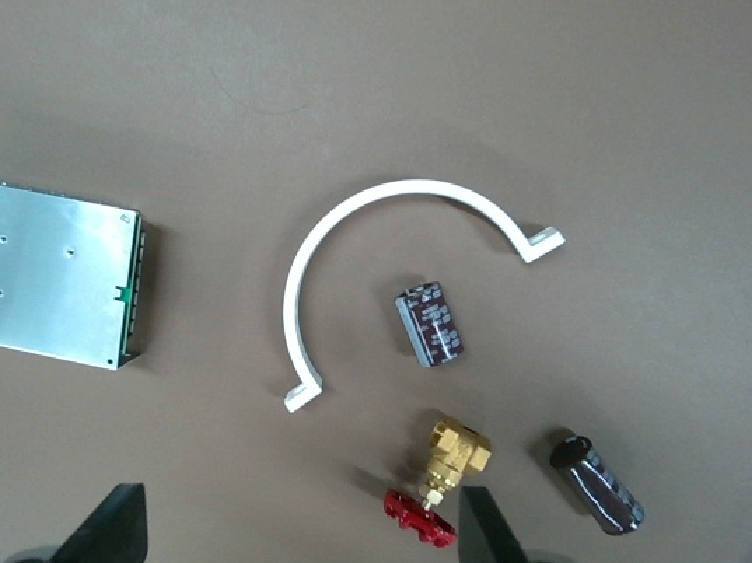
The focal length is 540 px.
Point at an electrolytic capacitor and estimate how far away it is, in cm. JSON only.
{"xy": [576, 460], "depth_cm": 34.0}
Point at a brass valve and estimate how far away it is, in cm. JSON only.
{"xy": [461, 451], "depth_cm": 34.5}
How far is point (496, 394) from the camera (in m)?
0.361
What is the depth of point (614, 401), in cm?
35.8
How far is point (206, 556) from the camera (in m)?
0.393
